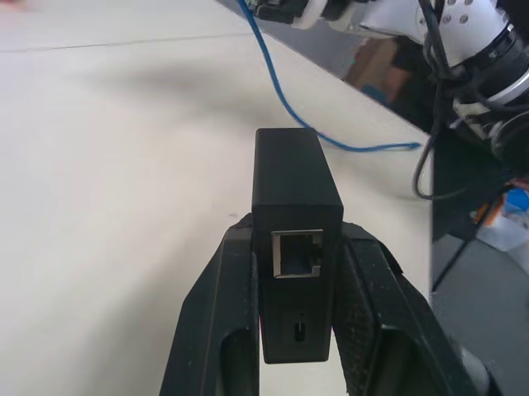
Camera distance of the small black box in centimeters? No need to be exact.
~7cm

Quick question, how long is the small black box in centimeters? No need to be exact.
~7cm

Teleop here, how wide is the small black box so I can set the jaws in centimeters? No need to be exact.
~2cm

